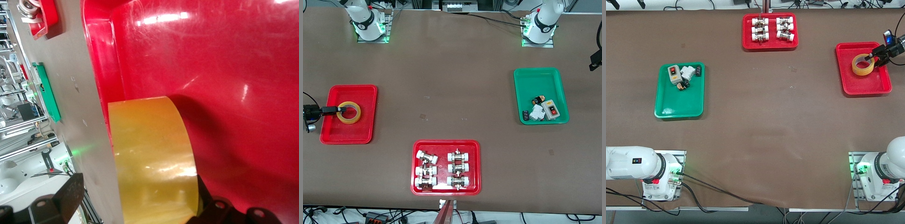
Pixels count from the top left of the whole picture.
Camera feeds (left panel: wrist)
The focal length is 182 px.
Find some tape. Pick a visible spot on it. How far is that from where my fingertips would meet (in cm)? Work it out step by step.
Where the fingertips would meet: at (138, 178), depth ≈ 16.4 cm
Tape: at (149, 154), depth ≈ 11.2 cm
Forward = object depth − fingertip depth = 11.2 − 16.4 = -5.2 cm
Right of the fingertips ≈ 1.0 cm
Down from the fingertips ≈ -3.4 cm
Straight-line distance = √(forward² + right² + down²) = √((-5.2)² + 1.0² + (-3.4)²) = 6.3 cm
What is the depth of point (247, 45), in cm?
10.4
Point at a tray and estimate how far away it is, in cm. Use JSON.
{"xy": [210, 70], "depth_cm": 12.9}
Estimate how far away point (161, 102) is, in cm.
14.2
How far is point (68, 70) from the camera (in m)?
0.48
